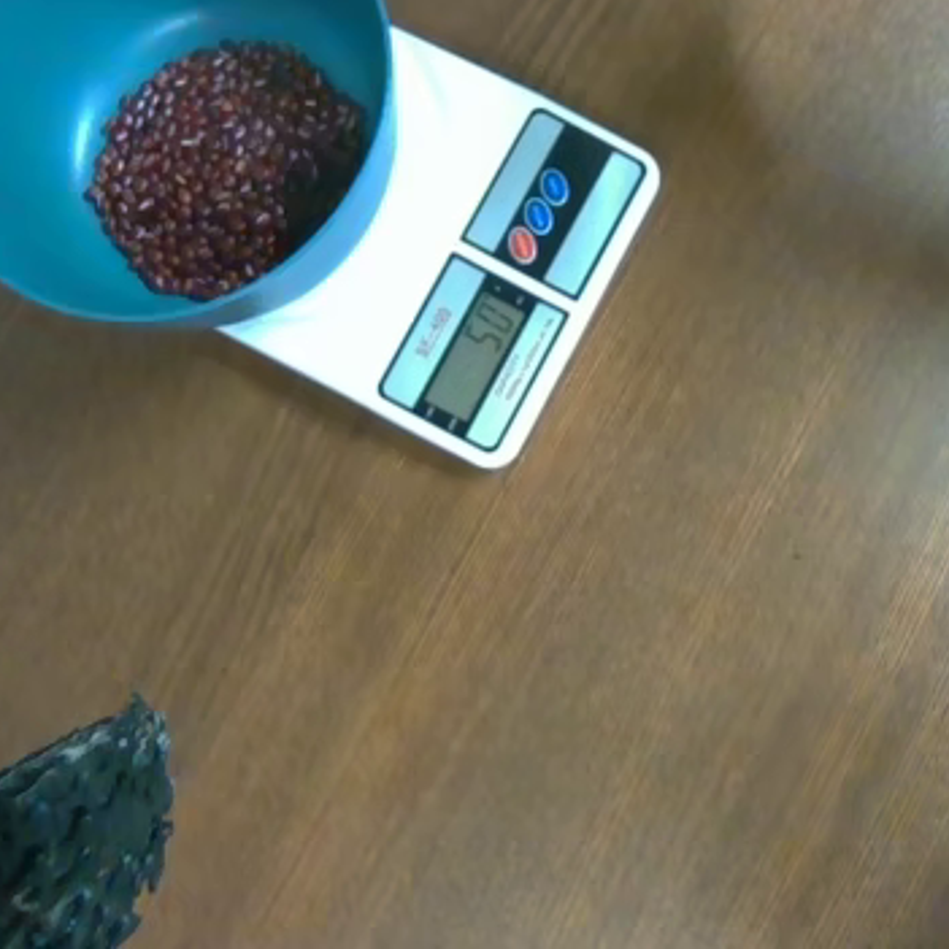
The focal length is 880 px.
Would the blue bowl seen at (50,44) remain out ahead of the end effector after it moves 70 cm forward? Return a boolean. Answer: false
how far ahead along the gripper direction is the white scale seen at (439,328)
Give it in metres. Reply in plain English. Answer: Depth-wise, along the approach, the white scale seen at (439,328) lies in front of the fingers by 0.281 m.
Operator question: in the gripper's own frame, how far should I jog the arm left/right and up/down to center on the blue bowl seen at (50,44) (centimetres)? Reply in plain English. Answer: The in-plane displacement from the gripper axis to the blue bowl seen at (50,44) amounts to 20.9 cm left and 7.0 cm up.
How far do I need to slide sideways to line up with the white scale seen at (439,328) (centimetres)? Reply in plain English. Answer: In the left-right direction, the white scale seen at (439,328) is displaced from the claw by 6.2 cm left.
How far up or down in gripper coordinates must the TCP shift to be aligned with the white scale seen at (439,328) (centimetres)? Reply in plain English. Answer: For the arm to point straight at the white scale seen at (439,328), its up/down shift in the tool frame is 3.8 cm down.
